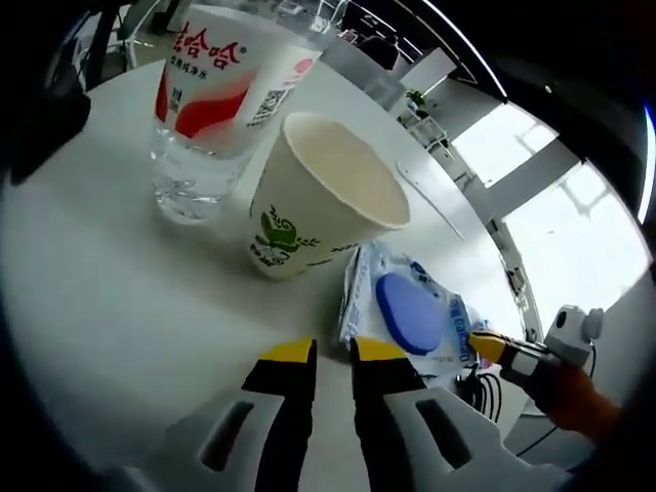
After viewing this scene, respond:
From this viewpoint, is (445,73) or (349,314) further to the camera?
(445,73)

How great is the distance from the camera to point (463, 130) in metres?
3.550

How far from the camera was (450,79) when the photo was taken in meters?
4.498

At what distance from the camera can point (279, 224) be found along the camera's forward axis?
9.1cm

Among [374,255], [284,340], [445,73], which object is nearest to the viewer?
[284,340]

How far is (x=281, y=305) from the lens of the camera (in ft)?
0.415

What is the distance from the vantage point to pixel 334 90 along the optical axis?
462 mm

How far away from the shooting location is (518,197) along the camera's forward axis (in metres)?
2.140

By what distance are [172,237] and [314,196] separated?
9.0 centimetres

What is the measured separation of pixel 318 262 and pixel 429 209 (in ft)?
1.260

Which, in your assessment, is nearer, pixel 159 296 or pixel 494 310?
pixel 159 296

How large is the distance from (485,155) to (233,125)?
4242mm

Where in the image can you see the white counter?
(113,297)

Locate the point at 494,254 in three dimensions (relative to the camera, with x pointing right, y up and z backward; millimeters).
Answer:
(907, -58, -982)

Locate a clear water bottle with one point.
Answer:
(215, 92)

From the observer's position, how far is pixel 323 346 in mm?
130

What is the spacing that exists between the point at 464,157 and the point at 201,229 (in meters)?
4.410

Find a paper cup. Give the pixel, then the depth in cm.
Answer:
(313,200), 7.5 cm

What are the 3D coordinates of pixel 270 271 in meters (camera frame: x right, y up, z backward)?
(-0.037, -0.015, -0.122)

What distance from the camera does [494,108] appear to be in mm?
2976
